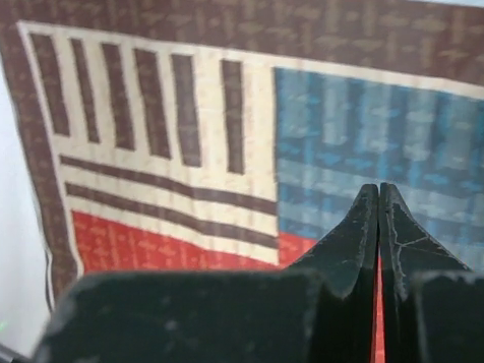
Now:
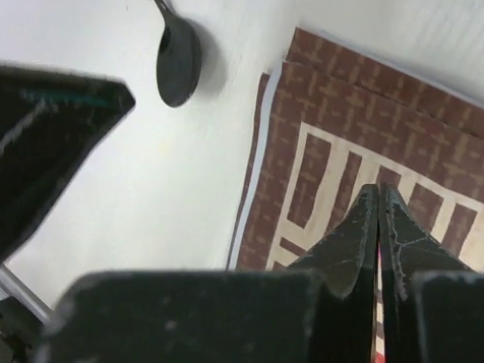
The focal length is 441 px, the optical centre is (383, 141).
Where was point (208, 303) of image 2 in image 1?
on the gripper
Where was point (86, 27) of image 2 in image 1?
out of view
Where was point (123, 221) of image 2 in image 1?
out of view
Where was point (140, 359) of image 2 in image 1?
on the gripper
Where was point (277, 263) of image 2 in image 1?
[68, 185]
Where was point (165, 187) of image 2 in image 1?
out of view
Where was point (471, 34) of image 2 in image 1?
out of view
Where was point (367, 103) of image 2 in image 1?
out of view
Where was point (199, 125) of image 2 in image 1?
out of view
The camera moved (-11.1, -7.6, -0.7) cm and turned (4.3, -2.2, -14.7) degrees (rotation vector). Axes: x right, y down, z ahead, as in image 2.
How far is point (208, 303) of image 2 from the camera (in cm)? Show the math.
In image 1: it moves with the camera, so can't triangulate
Depth by eye ≈ 3.3 cm
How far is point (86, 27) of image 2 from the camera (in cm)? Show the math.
In image 1: out of view, so can't triangulate
Depth by eye ≈ 29.2 cm
